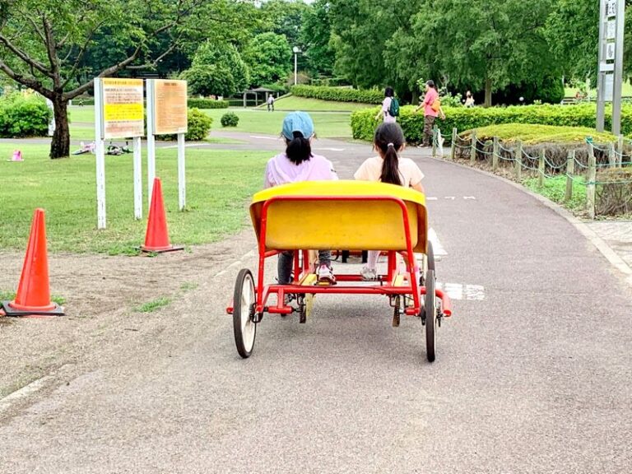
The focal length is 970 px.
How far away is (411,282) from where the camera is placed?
5984 millimetres

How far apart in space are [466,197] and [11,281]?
30.4ft

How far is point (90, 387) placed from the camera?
532cm

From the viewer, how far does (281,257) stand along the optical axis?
6797 millimetres

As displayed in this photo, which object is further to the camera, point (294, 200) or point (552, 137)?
point (552, 137)

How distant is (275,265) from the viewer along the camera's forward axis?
948 centimetres

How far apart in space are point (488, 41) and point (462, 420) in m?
43.0

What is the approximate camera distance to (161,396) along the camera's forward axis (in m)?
5.13

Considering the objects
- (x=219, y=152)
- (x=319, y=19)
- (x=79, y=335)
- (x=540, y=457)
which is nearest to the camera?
(x=540, y=457)

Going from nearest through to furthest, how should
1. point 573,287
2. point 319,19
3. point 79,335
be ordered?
point 79,335 < point 573,287 < point 319,19

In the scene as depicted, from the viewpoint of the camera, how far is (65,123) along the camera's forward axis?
26031 millimetres

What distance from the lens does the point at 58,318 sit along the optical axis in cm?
708

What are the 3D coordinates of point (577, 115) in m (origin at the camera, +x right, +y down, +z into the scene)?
(8.06, -3.74, 29.91)

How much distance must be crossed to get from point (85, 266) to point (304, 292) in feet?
12.7

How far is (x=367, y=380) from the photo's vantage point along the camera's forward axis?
542 cm

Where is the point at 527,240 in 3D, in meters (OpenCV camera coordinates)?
(2.46, 0.04, 11.32)

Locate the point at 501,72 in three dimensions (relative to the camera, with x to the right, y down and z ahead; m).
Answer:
(8.94, -7.91, 46.72)

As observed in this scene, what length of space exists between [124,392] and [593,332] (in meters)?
3.30

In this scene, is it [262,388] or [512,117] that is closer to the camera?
[262,388]

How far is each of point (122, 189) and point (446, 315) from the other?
1229cm

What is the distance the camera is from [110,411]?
16.0ft

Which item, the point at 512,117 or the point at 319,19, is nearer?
the point at 512,117

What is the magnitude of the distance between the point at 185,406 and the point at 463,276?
4439mm
